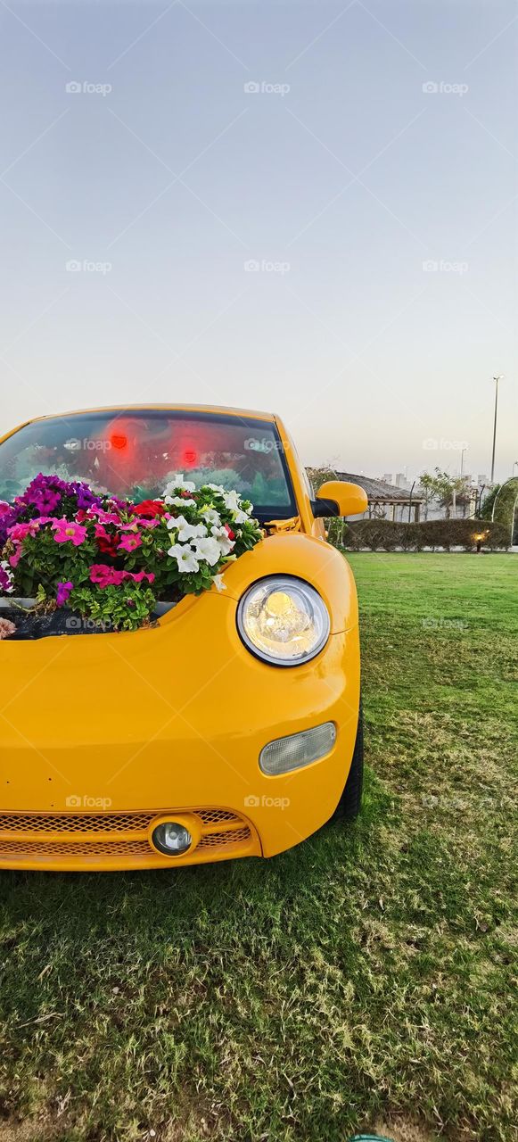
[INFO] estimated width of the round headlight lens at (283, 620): 0.24 metres
